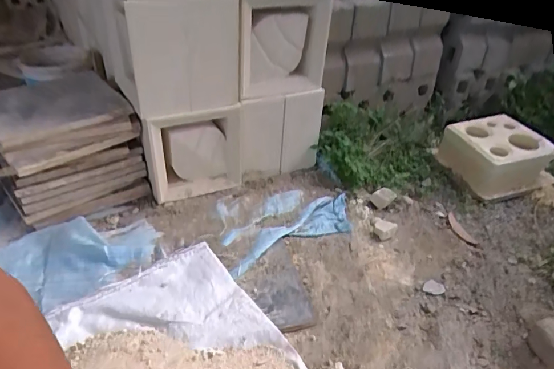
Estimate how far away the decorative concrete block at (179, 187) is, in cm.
96.8
